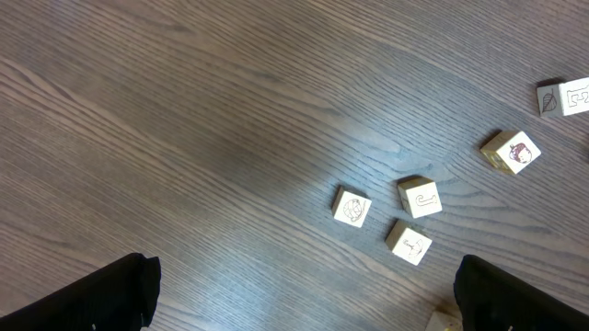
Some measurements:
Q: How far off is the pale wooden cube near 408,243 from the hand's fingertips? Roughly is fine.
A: Roughly 0.23 meters
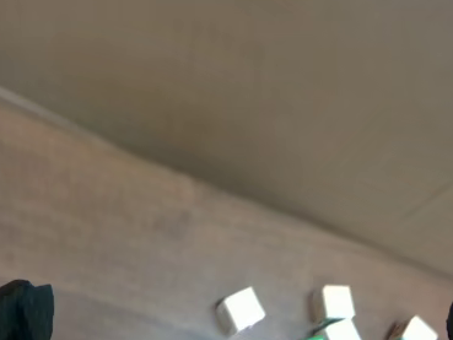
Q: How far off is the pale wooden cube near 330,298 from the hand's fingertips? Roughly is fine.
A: Roughly 0.34 meters
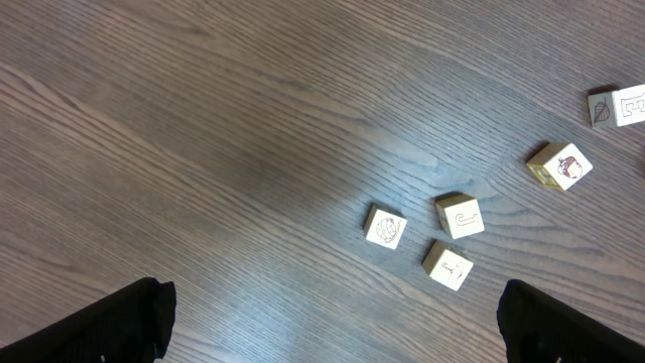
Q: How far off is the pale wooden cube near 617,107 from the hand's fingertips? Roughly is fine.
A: Roughly 0.32 meters
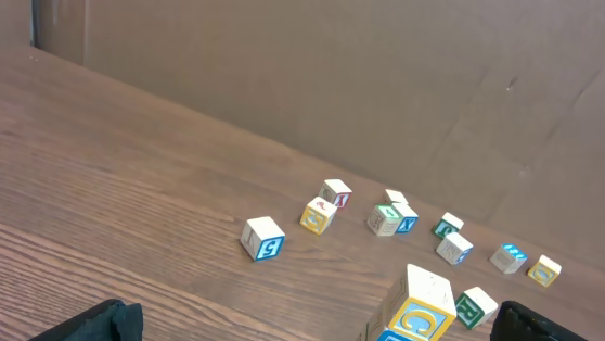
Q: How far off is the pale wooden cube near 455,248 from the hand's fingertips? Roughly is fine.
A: Roughly 0.43 meters
